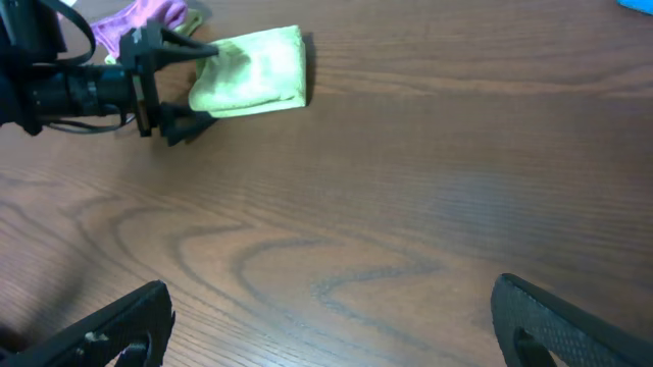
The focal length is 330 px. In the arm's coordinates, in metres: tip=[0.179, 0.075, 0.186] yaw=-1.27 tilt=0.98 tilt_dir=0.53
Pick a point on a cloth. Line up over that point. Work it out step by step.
Cloth: pixel (250, 83)
Going straight down, the gripper lands at: (406, 343)
Error right in the picture: about -0.150 m
Error up in the picture: about 0.287 m
Picture right, in the arm's axes = (cos(yaw), sin(yaw)) = (cos(-1.27), sin(-1.27)) = (0.296, -0.955)
Picture up, in the arm's axes = (-sin(yaw), cos(yaw)) = (0.955, 0.296)
Move = error right * picture right + error up * picture up = -0.150 * (0.296, -0.955) + 0.287 * (0.955, 0.296) = (0.230, 0.228) m
Target = tip + move = (0.179, 0.075) + (0.230, 0.228) = (0.409, 0.303) m
Distance to move = sqrt(0.230^2 + 0.228^2) = 0.324 m
Lined up to begin with (within 0.02 m)? 0.324 >= 0.02, so no
